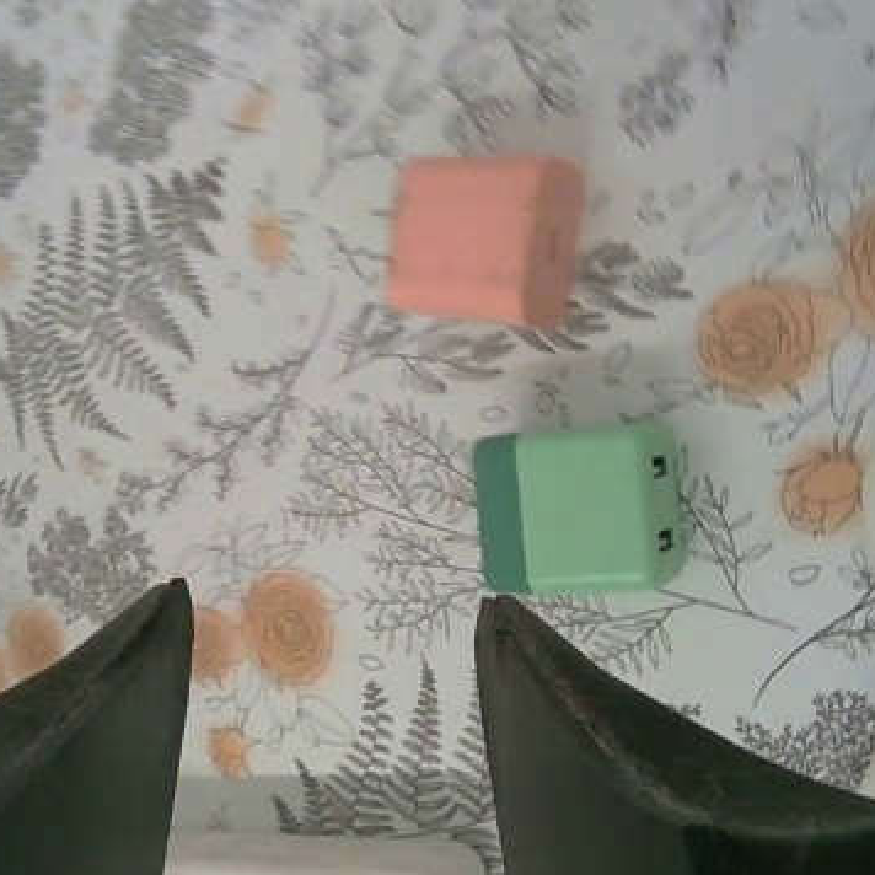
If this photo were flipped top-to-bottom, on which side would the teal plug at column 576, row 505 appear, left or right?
Right
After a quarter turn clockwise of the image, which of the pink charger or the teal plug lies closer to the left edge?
The teal plug
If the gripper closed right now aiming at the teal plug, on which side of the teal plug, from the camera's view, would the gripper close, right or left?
Left
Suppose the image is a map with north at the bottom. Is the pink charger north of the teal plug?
No
